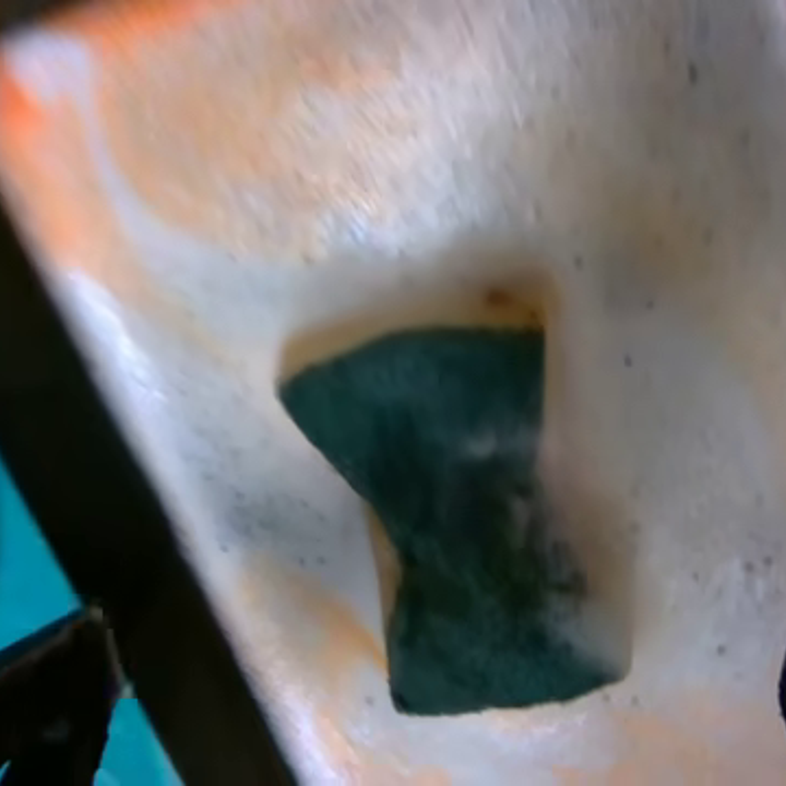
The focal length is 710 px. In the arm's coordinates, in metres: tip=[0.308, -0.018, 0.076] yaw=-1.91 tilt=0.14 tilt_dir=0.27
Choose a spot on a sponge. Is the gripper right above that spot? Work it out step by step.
Sponge: at (463, 525)
Going straight down, the gripper lands at: (467, 484)
Gap right in the image ≈ -0.001 m
Gap up in the image ≈ -0.010 m
Image right, in the arm's axes = (cos(yaw), sin(yaw)) = (cos(-1.91), sin(-1.91)) = (-0.333, -0.943)
Image up, in the arm's axes = (-sin(yaw), cos(yaw)) = (0.943, -0.333)
Move = gap right × image right + gap up × image up = -0.001 × (-0.333, -0.943) + (-0.010) × (0.943, -0.333) = (-0.009, 0.004) m
Target = tip + move = (0.308, -0.018) + (-0.009, 0.004) = (0.299, -0.014) m
Length of the move = √((-0.009)² + 0.004²) = 0.010 m
Lined up (within 0.02 m)? 0.010 < 0.02, so yes
